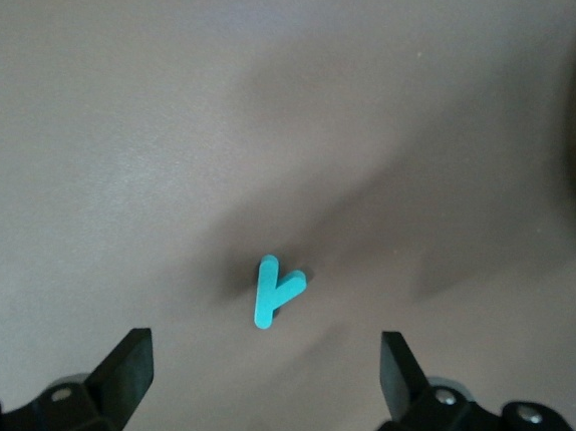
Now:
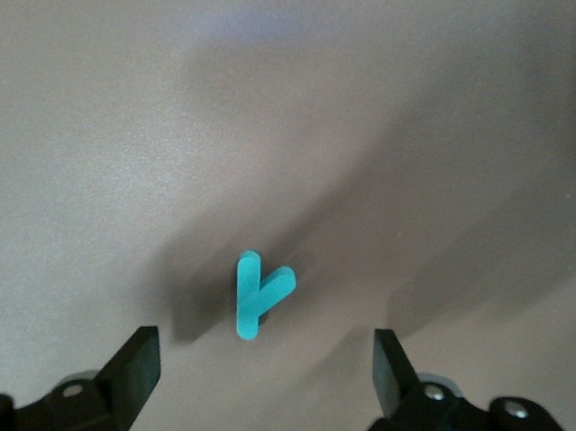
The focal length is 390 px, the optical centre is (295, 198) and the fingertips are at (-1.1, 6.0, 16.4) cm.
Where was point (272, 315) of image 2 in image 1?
[284, 309]
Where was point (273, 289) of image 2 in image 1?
[287, 288]
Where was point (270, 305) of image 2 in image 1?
[283, 301]
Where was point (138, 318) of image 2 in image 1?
[175, 303]
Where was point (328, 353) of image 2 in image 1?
[328, 344]
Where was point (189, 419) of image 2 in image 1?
[206, 393]
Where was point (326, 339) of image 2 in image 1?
[328, 332]
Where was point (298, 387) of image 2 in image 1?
[298, 368]
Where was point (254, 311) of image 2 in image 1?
[270, 305]
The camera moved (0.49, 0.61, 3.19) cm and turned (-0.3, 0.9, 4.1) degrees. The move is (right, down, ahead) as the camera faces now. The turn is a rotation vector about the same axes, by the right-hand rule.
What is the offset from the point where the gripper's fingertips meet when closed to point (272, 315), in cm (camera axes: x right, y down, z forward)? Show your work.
Match in image 1: (284, 309)
Lens distortion: small
Corrected for the turn = (284, 309) rotated by (0.3, -0.9, -4.1) degrees = (286, 308)
Disparity in x = 286 - 272 = 14 px
Pixels from centre = 286 - 295 = -9 px
Depth = (focal length * move right - pixels from centre * move ahead) / disparity = (390 * 0.49 - (-9) * 3.19) / 14 = (191.1 - (-28.71)) / 14 = 219.81 / 14 = 15.7 cm
Right of the camera = (x - centre x) * depth / focal length = (272 - 295) * 15.7 / 390 = -0.9 cm
Down from the camera = (y - centre y) * depth / focal length = (315 - 198) * 15.7 / 390 = 4.7 cm
Offset = (right, down, depth) - fingertips = (-0.9, 4.7, 15.7) - (-1.1, 6.0, 16.4) = (0.2, -1.3, -0.7) cm
Between the fingers? maybe
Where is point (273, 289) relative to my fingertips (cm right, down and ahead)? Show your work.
Match in image 1: (287, 288)
Lens distortion: small
Corrected for the turn = (287, 288) rotated by (0.3, -0.9, -4.1) degrees = (287, 286)
Disparity in x = 287 - 273 = 14 px
Pixels from centre = 287 - 295 = -8 px
Depth = (focal length * move right - pixels from centre * move ahead) / disparity = (390 * 0.49 - (-8) * 3.19) / 14 = (191.1 - (-25.52)) / 14 = 216.62 / 14 = 15.5 cm
Right of the camera = (x - centre x) * depth / focal length = (273 - 295) * 15.5 / 390 = -0.9 cm
Down from the camera = (y - centre y) * depth / focal length = (289 - 198) * 15.5 / 390 = 3.6 cm
Offset = (right, down, depth) - fingertips = (-0.9, 3.6, 15.5) - (-1.1, 6.0, 16.4) = (0.2, -2.4, -0.9) cm
Between the fingers? no
